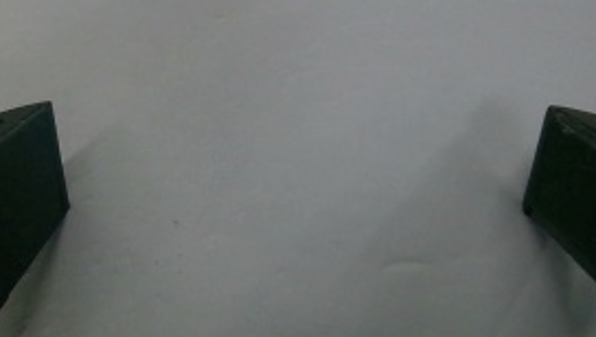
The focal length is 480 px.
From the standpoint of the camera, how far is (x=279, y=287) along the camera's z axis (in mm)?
90

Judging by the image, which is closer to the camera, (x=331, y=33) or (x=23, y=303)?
(x=23, y=303)

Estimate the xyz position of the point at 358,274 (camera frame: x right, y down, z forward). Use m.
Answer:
(0.011, 0.020, 0.092)

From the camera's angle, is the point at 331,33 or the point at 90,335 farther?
the point at 331,33

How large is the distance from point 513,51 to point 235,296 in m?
0.086

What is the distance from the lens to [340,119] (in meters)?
0.104

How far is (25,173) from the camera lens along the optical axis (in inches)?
2.77

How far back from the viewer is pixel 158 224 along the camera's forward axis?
3.61 inches

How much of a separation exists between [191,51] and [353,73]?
3.7 cm

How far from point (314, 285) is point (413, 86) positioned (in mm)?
50

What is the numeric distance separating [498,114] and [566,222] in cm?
3.4

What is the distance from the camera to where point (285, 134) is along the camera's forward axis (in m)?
0.101

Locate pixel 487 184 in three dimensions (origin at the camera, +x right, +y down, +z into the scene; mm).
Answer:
(39, 3, 102)

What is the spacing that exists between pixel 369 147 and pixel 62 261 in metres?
0.065

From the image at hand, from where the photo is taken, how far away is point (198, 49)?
0.106 m

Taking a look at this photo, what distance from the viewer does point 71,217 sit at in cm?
9.0

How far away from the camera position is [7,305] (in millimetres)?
83

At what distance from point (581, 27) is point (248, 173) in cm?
9.1

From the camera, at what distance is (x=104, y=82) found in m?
0.101

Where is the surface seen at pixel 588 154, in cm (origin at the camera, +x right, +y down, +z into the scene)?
(4.4, -0.2, 7.5)

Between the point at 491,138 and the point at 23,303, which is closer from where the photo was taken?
the point at 23,303
